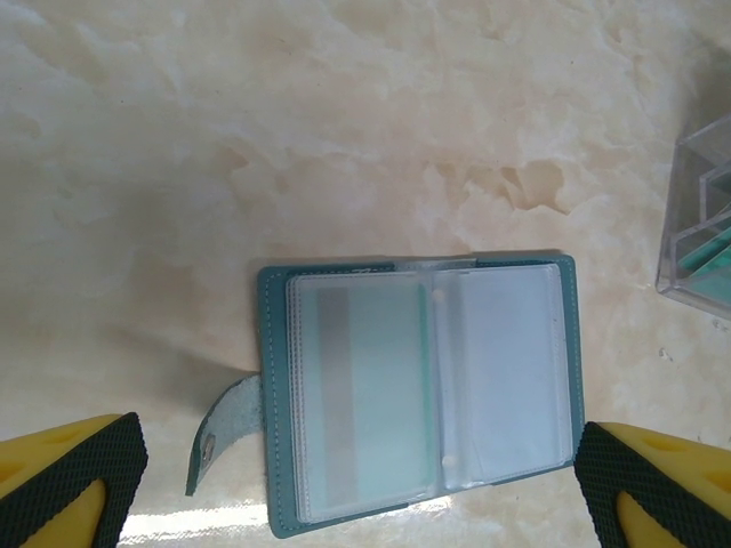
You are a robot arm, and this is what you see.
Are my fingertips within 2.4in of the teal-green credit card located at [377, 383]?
no

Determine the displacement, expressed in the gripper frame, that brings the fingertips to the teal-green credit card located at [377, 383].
right by 0.6cm, down by 4.5cm, forward by 7.5cm

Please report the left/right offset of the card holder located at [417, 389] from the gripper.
right by 2.3cm

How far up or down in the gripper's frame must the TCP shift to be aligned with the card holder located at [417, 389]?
down by 5.2cm

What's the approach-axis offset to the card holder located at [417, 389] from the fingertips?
7.9cm

